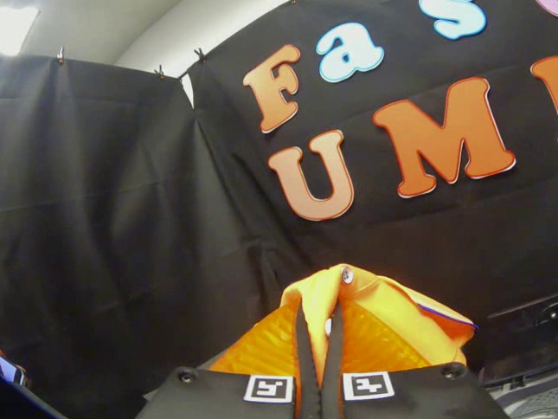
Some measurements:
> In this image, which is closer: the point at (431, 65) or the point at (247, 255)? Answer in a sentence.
In the depth comparison of the point at (431, 65) and the point at (247, 255), the closer one is the point at (431, 65).
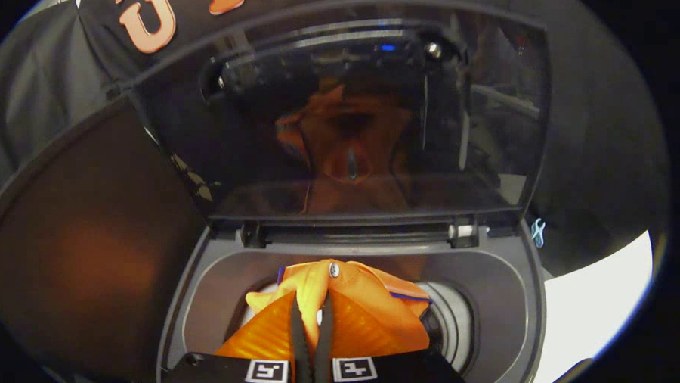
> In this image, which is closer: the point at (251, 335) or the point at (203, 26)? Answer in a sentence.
In the depth comparison of the point at (251, 335) and the point at (203, 26), the closer one is the point at (251, 335).
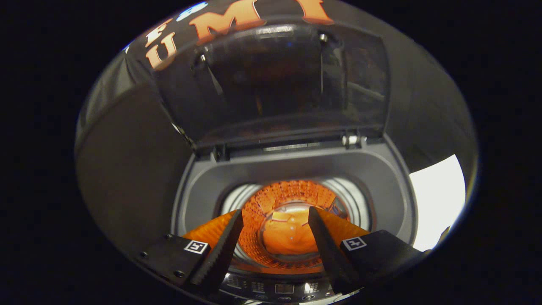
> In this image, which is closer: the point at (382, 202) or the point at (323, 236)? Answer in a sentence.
In the depth comparison of the point at (382, 202) and the point at (323, 236), the closer one is the point at (323, 236).
